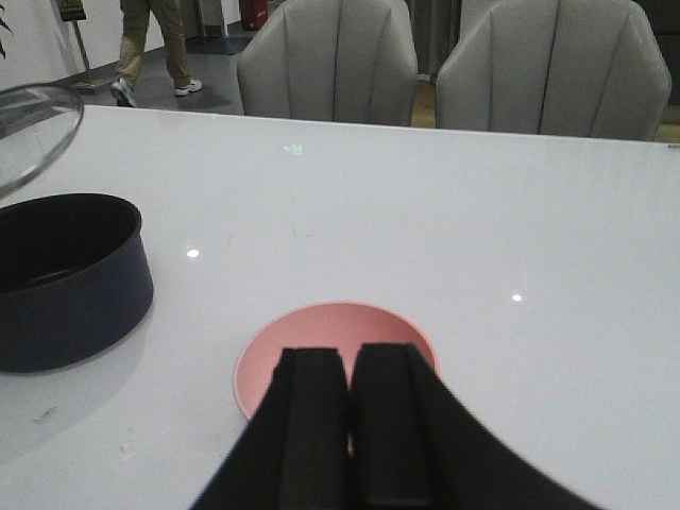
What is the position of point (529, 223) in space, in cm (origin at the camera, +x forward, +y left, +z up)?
(61.0, -22.4, 2.2)

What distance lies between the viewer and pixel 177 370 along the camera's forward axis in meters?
0.430

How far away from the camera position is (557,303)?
48.4cm

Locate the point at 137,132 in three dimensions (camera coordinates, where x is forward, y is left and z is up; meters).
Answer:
(0.944, 0.358, 0.199)

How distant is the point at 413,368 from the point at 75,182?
2.561 feet

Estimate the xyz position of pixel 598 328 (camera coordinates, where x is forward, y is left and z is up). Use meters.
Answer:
(0.452, -0.224, -0.074)

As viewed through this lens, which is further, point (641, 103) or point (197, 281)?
point (641, 103)

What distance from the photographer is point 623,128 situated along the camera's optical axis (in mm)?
1115

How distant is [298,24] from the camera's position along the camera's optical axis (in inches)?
53.89

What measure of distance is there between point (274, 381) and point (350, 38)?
1.369m

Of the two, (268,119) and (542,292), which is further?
(268,119)

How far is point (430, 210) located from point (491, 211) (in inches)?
2.85

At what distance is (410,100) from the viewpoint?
4.103ft

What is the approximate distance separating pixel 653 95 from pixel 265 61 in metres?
0.891

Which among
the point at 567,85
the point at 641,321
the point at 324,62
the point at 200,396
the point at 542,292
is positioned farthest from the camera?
the point at 324,62

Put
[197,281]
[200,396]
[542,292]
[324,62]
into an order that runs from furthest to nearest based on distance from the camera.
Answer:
[324,62], [197,281], [542,292], [200,396]

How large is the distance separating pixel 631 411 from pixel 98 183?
2.316 ft

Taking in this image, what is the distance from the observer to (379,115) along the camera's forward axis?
1329 mm

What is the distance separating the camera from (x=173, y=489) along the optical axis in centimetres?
33.8

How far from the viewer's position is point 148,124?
0.977 metres

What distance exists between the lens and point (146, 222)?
0.651 metres

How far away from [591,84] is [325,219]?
83.7cm
